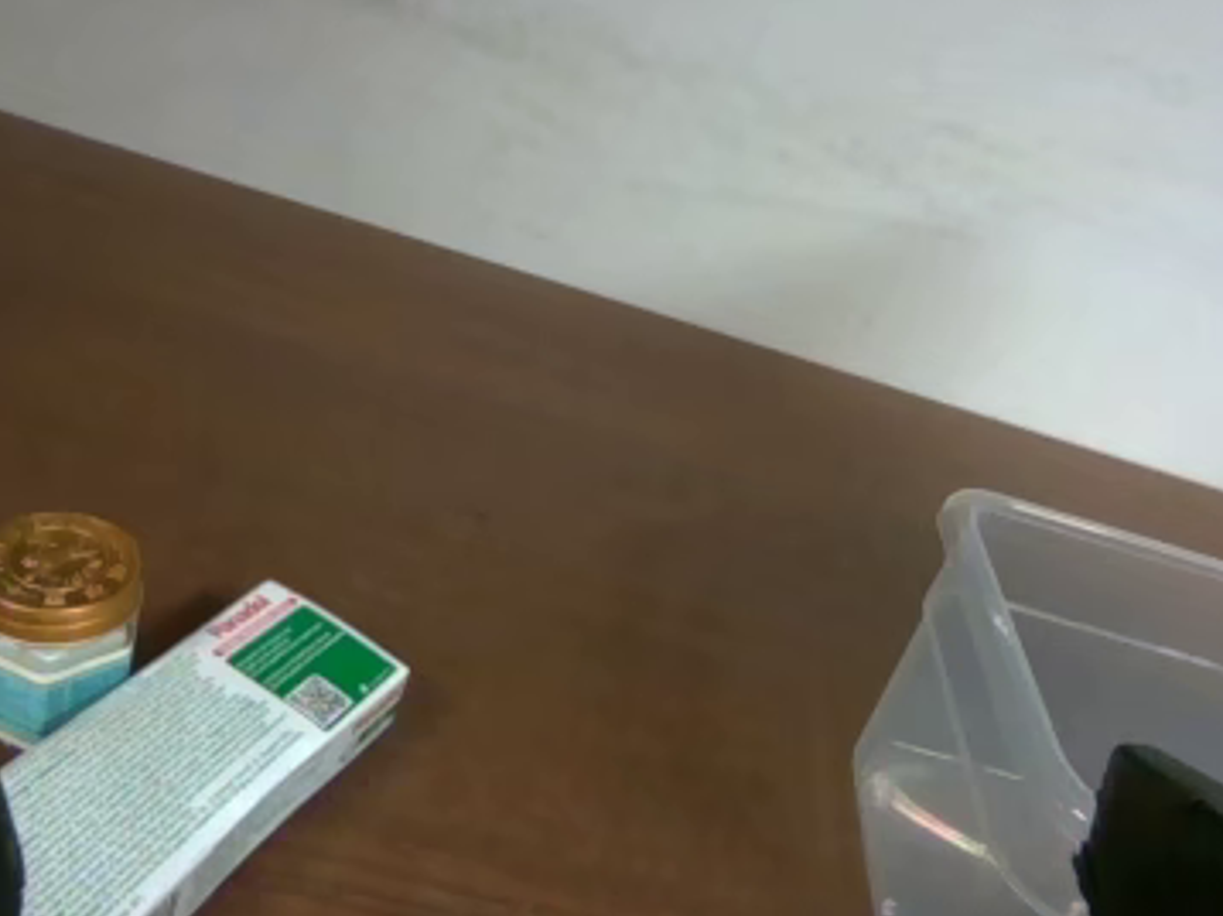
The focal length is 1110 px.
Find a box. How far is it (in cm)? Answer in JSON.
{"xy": [155, 791], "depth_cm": 24.8}
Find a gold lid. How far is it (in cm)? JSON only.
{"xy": [56, 569], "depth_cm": 26.6}
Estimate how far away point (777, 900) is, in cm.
30.8
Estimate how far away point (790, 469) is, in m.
0.525
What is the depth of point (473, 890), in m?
0.283
